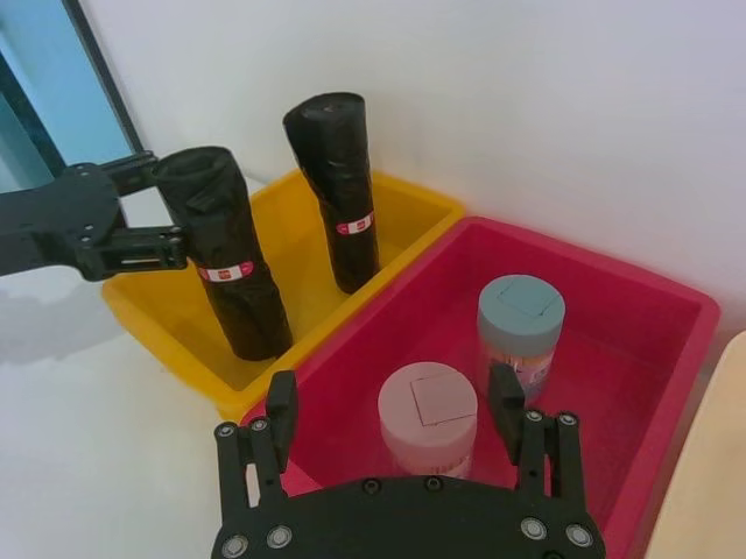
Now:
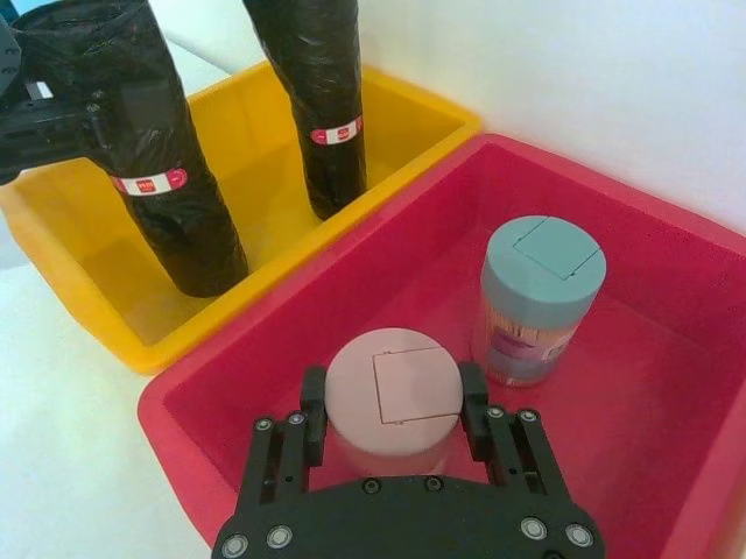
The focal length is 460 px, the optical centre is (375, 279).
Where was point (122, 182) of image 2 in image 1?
[208, 272]
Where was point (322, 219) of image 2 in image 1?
[348, 292]
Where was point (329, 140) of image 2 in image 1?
[350, 231]
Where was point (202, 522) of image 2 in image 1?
hidden
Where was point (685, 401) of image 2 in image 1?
[647, 407]
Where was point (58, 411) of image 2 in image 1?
[150, 460]
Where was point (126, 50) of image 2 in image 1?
[220, 186]
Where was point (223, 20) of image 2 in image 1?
[249, 139]
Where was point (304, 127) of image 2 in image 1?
[331, 222]
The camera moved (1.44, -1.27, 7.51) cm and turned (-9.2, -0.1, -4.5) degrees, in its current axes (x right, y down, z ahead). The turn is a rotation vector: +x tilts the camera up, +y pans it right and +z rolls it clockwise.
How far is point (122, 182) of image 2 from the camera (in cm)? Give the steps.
In image 1: (208, 272)
Lens distortion: small
Corrected for the turn = (208, 272) rotated by (9.2, 0.1, 4.5) degrees = (210, 184)
Shift in x = 210 - 122 = 88 px
Pixels from centre = 210 - 375 = -165 px
Depth = (focal length × move right - pixels from centre × move ahead) / shift = (460 × 1.44 - (-165) × 7.51) / 88 = (662.4 - (-1239.15)) / 88 = 1901.55 / 88 = 21.6 cm
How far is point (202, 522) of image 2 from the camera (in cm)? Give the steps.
In image 1: hidden, so can't triangulate
Estimated depth ≈ 14.9 cm
